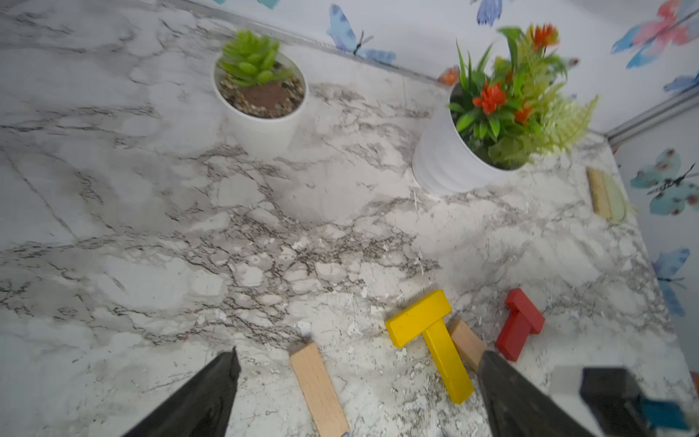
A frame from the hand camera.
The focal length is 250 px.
Measured only along the gripper's pointing direction, how far away from the fingertips is the red blocks at [519, 324]?
Still 19.7cm.

Should the hand be moved left or right to match up with the red blocks at [519, 324]?
Right, I think.

